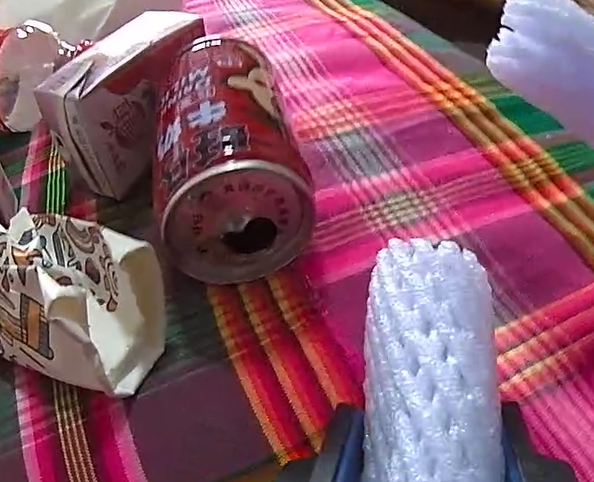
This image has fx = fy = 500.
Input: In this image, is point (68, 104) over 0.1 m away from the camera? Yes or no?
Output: Yes
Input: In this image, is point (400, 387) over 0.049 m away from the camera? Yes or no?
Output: Yes
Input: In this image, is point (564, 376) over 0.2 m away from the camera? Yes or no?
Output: No
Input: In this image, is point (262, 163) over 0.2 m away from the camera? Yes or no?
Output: No
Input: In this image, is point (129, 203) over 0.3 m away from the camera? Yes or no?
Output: No
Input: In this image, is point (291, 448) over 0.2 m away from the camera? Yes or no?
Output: No
